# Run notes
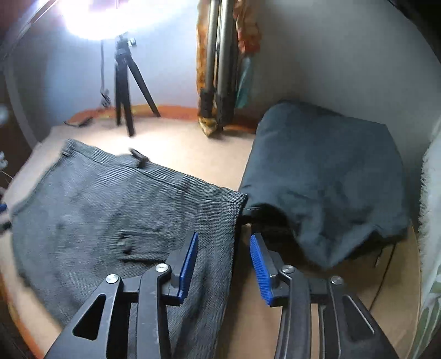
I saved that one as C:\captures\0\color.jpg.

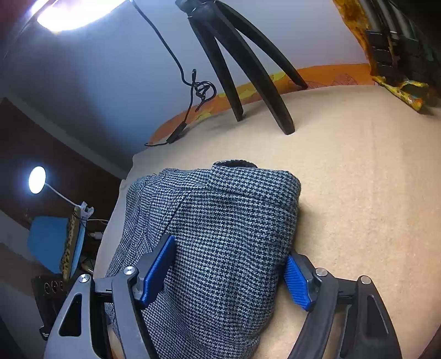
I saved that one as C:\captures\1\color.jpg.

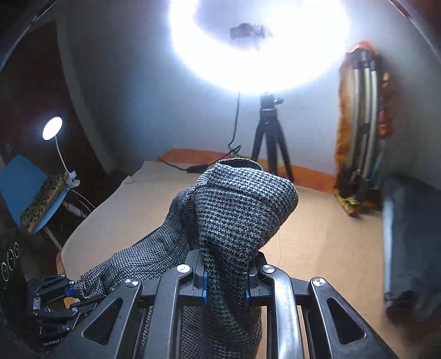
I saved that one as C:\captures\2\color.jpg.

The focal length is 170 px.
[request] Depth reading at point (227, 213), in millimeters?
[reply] 97 mm
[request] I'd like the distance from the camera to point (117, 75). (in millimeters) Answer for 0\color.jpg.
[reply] 220 mm
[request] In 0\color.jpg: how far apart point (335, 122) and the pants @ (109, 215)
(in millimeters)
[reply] 379 mm
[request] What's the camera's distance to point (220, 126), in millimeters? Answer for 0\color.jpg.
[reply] 290 mm
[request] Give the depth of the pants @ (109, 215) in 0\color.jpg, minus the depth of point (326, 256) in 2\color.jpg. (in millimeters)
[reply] -51 mm
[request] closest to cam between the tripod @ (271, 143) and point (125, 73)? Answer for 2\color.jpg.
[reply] The tripod @ (271, 143)
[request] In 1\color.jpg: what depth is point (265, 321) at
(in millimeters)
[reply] 82 mm
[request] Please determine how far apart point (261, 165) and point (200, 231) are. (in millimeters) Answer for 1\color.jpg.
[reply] 95 mm
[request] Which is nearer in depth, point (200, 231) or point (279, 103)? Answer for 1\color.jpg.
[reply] Point (200, 231)
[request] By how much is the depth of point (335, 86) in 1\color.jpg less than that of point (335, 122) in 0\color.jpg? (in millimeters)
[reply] 94 mm
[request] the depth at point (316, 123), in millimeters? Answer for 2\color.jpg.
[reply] 299 mm
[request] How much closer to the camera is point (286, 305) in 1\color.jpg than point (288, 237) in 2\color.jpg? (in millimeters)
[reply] 174 mm
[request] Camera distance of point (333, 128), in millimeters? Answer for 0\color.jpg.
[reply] 228 mm
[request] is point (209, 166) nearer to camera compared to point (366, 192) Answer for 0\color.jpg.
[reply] No
